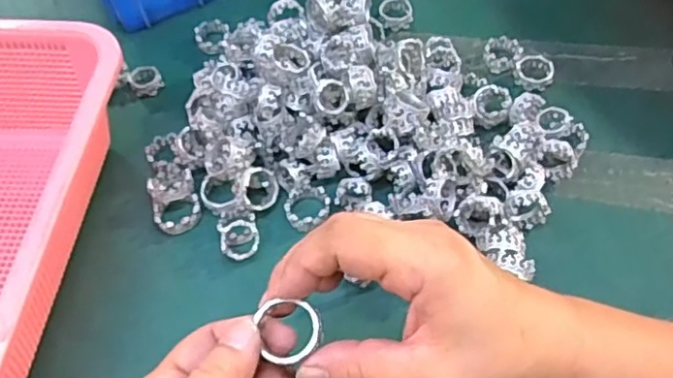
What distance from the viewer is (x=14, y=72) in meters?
0.403

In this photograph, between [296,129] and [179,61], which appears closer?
[296,129]

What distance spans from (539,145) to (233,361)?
0.776ft

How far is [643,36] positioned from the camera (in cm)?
45.7

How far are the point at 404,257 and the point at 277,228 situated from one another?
0.166 m

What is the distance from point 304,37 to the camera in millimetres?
416

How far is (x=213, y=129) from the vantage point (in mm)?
393

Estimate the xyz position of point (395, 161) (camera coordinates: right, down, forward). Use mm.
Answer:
(37, -17, 378)

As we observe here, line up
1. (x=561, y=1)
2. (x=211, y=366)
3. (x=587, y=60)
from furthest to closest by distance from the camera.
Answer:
(x=561, y=1) → (x=587, y=60) → (x=211, y=366)

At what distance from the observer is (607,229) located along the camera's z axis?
37.2 centimetres

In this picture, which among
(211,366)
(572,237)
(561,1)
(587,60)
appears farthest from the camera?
(561,1)

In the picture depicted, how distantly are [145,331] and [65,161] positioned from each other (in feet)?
0.355

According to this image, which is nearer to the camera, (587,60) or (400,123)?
(400,123)

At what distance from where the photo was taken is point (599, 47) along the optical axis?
453 mm

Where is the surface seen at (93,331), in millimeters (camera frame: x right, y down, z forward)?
(-137, 80, 358)

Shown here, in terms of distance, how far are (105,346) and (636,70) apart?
0.404m

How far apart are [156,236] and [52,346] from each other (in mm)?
82

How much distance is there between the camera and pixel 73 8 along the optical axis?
519 mm

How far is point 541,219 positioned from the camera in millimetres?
367

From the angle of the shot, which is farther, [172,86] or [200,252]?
[172,86]

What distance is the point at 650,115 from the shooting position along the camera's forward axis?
1.365ft

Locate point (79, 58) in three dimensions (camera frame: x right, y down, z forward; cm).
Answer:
(-16.2, -8.3, 38.9)

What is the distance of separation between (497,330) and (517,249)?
0.375ft
